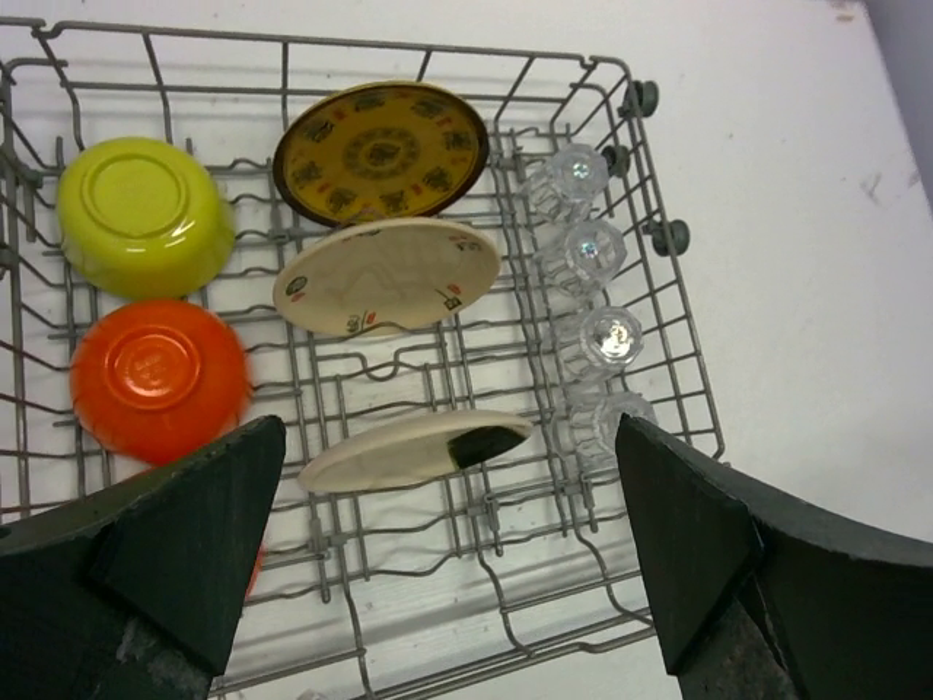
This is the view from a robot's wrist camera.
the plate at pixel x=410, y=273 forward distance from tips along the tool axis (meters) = 0.23
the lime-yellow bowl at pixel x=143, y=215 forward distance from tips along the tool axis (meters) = 0.22
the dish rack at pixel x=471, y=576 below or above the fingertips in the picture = below
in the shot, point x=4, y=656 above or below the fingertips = below
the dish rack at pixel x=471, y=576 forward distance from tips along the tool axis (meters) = 0.08
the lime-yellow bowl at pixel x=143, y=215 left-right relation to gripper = left
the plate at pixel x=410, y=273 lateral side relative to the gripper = left
